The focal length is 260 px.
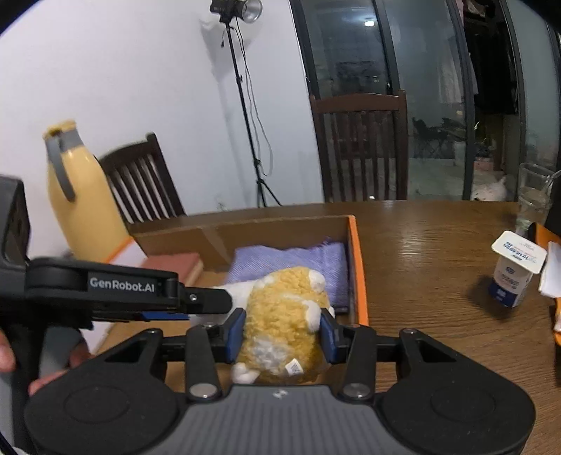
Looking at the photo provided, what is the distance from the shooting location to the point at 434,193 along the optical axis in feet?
5.729

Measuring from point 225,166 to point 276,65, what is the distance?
77.6cm

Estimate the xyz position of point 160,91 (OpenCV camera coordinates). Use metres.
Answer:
(-0.588, -0.783, 0.983)

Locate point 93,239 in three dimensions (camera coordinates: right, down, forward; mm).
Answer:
(-365, -26, 410)

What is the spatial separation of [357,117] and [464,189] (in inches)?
48.23

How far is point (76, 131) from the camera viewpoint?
1.166 ft

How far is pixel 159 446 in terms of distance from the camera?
3.6 cm

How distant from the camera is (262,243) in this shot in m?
0.326

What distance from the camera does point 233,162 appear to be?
1.776 m

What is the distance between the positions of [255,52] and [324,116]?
891 mm

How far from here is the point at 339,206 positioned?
478 mm

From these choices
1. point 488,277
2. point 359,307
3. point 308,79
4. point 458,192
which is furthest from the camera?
point 458,192

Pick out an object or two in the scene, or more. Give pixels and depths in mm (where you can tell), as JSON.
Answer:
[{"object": "yellow bottle", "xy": [80, 196], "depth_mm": 367}, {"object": "small white carton", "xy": [515, 270]}, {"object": "cloth", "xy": [291, 263]}, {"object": "wooden table", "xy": [438, 280], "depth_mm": 264}, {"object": "yellow plush toy", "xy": [281, 322], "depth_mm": 121}]

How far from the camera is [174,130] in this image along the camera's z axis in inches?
44.82

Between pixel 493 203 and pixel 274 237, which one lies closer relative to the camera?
pixel 274 237

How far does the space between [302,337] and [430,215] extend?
1.250 ft

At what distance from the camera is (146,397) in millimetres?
49

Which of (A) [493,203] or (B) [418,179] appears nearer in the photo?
(A) [493,203]
